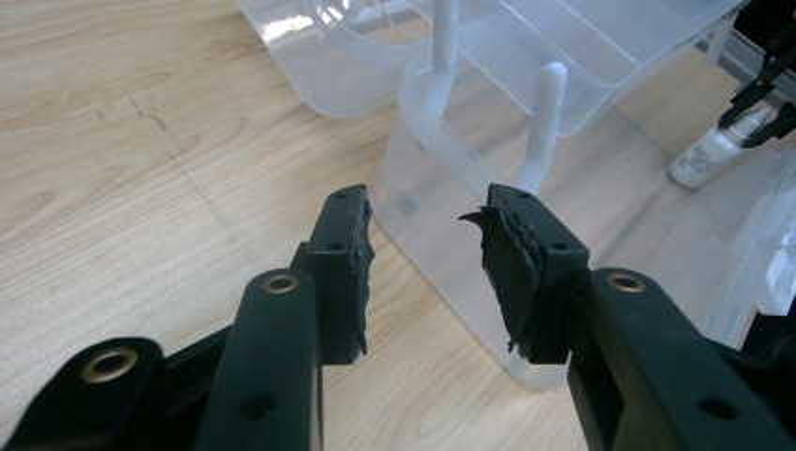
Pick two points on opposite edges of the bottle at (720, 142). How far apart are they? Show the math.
Actual size ≈ 2.9 cm
Edges: (710, 130), (733, 157)
Size in pixels = √((733 - 710)² + (157 - 130)²) = 35 px
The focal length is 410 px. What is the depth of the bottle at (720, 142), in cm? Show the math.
Distance = focal length × actual size / size in pixels = 410 × 2.9 / 35 = 34.0 cm
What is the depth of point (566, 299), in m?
0.083
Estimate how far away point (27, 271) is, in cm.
19.9
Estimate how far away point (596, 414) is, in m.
0.068
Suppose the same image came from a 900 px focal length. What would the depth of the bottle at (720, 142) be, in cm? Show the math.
Distance = focal length × actual size / size in pixels = 900 × 2.9 / 35 = 74.6 cm
